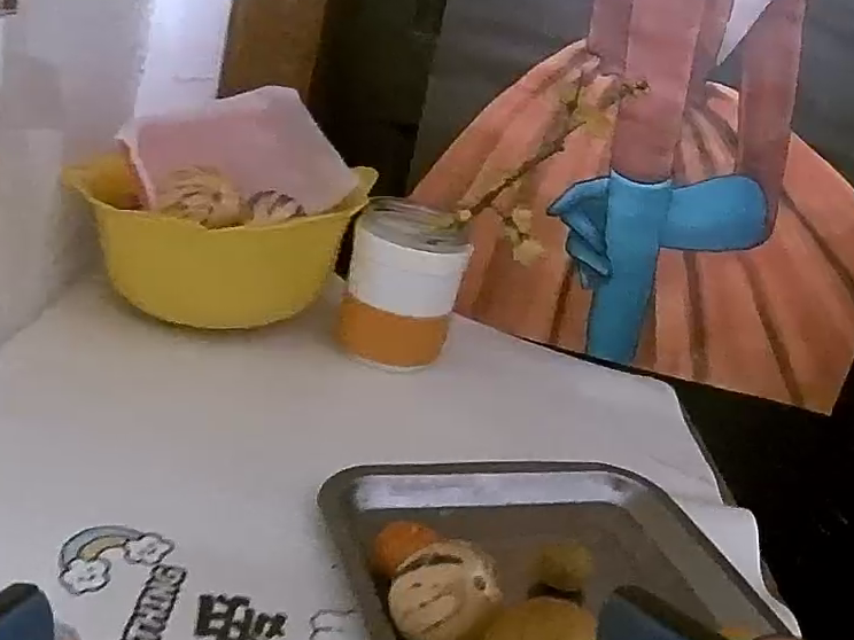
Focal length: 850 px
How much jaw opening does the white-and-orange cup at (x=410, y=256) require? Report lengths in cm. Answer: 7.6 centimetres
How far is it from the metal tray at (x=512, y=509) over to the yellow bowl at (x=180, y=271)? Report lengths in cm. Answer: 25.5 centimetres
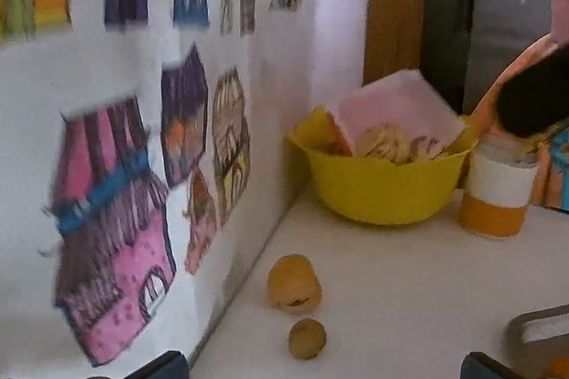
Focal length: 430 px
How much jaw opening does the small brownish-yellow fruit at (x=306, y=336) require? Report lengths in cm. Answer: 2.6 centimetres
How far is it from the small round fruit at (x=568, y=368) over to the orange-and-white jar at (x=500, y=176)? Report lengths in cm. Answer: 23.6 centimetres
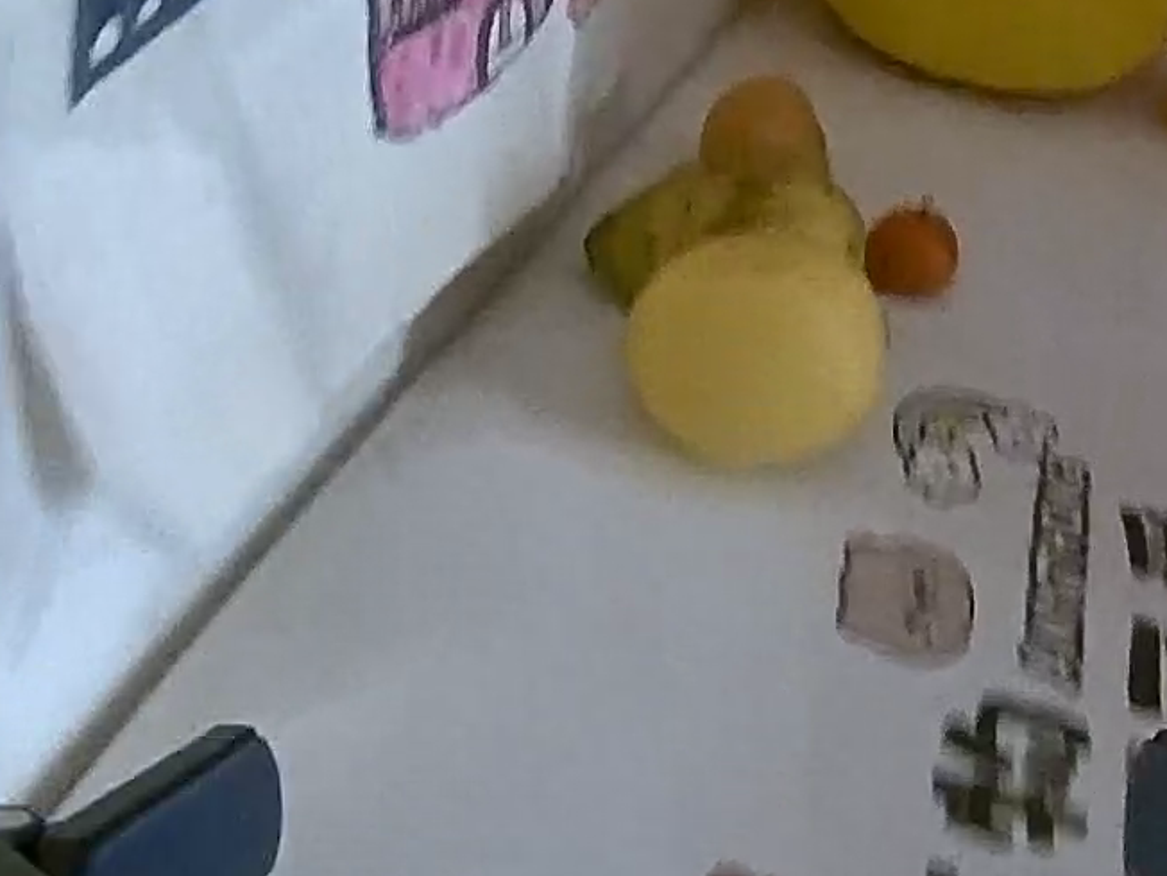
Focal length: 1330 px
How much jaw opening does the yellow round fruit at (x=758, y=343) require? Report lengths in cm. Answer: 6.0 centimetres
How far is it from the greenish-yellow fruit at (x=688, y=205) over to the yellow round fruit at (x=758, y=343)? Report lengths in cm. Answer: 6.3 centimetres
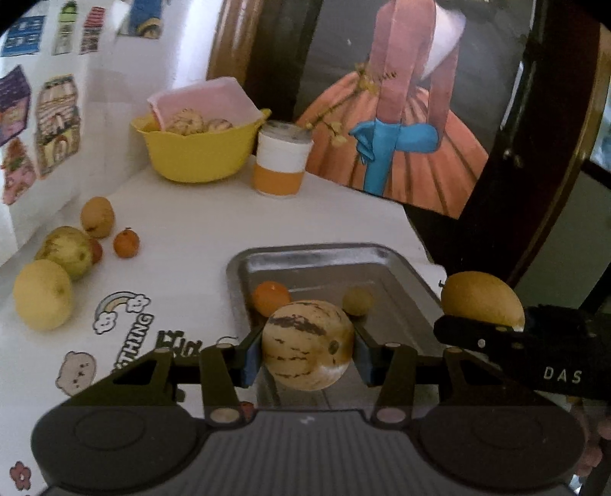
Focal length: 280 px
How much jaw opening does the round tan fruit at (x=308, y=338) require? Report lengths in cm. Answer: 4.3 centimetres
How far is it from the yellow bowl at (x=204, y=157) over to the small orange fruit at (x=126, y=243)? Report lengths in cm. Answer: 17.2 centimetres
